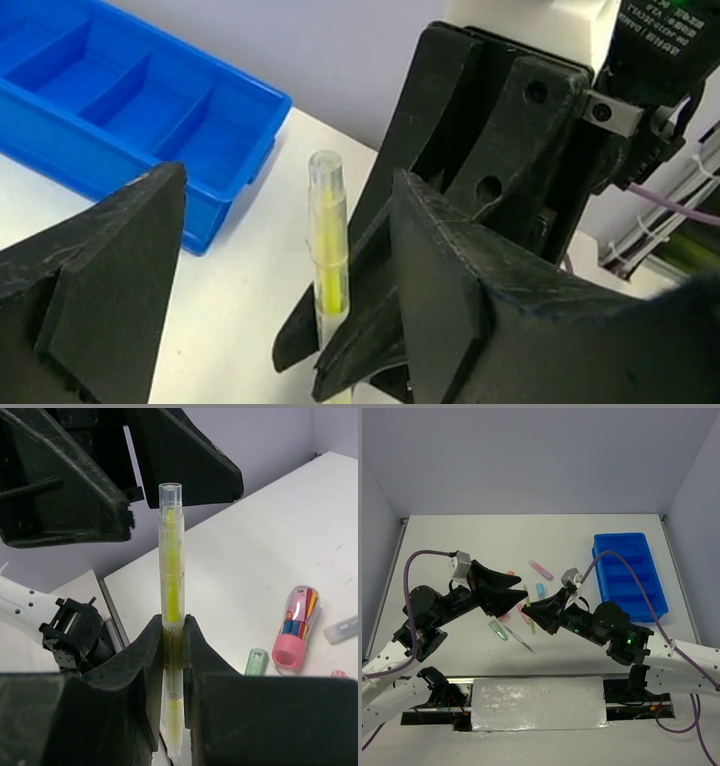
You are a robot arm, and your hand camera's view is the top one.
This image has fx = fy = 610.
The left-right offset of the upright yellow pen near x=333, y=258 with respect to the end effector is 13 mm right.
